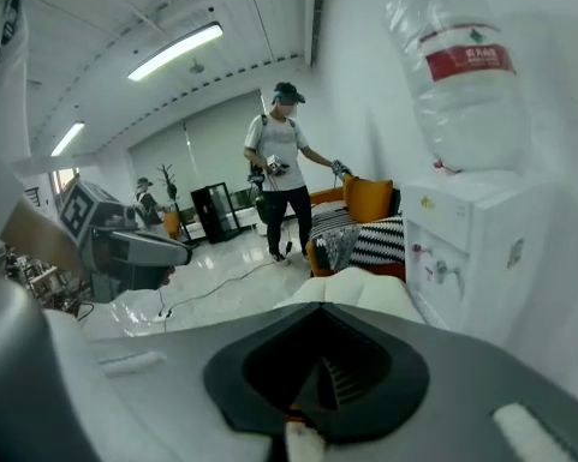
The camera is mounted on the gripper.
Between the surface at (376, 132) and the surface at (200, 213), the more distant from the lens is the surface at (200, 213).
The 3D distance between the surface at (239, 71) and the surface at (302, 84) comes to 1.15 m.
Between the surface at (369, 130) and the surface at (239, 71), the one lying at greater depth is the surface at (239, 71).
A straight line from the surface at (376, 132) to the surface at (182, 215) would be 4.04 m long.
Checking the surface at (182, 215) against the surface at (180, 312), the farther from the camera turns out to be the surface at (182, 215).
The distance between the lens and the surface at (302, 84) is 2.56 m.
The segment joining the surface at (180, 312) and the surface at (369, 130) has a length of 2.49 m.
